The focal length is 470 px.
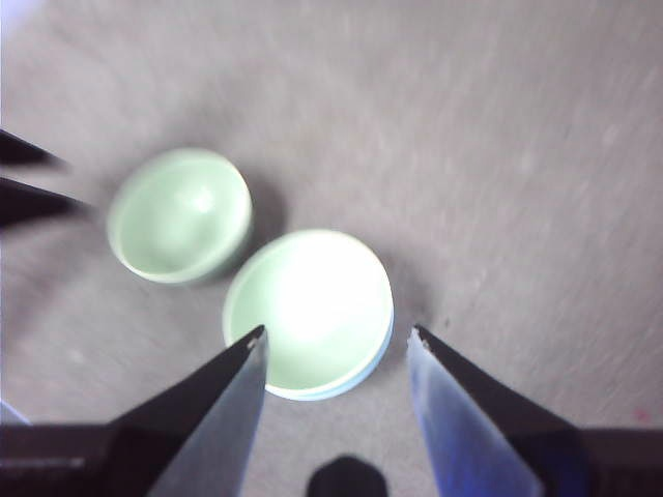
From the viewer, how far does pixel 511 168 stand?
1.526 ft

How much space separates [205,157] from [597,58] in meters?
0.431

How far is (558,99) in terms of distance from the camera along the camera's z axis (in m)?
0.493

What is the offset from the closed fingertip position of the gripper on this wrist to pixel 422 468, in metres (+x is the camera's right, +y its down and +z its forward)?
(0.064, 0.146, 0.231)

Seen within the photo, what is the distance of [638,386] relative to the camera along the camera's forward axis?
1.191 ft

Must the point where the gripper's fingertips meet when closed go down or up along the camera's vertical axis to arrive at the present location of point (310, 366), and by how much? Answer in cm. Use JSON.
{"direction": "down", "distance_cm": 7.2}

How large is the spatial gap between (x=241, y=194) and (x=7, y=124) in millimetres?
397

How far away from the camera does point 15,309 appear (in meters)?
0.486

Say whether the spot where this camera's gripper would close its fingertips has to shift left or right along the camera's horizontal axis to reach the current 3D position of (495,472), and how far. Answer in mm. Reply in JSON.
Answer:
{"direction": "right", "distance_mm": 27}

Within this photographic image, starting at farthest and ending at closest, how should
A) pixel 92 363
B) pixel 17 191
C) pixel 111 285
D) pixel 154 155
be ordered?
pixel 154 155 → pixel 111 285 → pixel 92 363 → pixel 17 191

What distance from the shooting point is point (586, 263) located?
0.411 meters

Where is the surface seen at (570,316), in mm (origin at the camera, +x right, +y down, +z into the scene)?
(193, 58, 394)

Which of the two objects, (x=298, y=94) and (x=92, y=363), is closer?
(x=92, y=363)

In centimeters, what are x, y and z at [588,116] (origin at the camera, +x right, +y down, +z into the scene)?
(25.3, -13.3, 47.7)

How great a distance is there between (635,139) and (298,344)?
1.243 ft

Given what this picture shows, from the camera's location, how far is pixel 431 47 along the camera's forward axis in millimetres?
556

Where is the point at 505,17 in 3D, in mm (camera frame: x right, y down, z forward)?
(196, -273, 557)

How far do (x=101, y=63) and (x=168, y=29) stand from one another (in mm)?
102

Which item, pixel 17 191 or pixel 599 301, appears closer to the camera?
pixel 17 191

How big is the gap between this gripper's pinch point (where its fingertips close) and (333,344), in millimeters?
271

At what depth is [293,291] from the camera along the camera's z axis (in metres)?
0.424

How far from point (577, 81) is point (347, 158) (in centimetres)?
25.7

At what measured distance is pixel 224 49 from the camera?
2.013 ft

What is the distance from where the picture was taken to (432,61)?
1.793ft

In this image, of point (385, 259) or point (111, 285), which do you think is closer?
point (385, 259)

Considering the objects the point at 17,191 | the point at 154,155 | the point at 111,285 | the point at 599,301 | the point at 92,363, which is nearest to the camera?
the point at 17,191

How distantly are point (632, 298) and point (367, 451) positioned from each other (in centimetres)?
25.4
